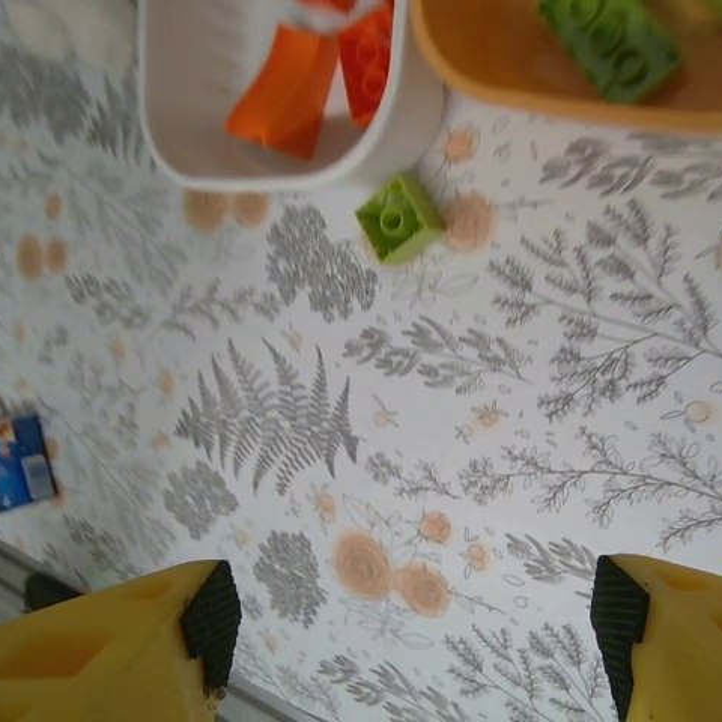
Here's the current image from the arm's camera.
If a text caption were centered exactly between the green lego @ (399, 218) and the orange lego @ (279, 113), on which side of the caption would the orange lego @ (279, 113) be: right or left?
left
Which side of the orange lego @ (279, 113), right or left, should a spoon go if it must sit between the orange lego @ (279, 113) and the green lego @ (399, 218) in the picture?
right
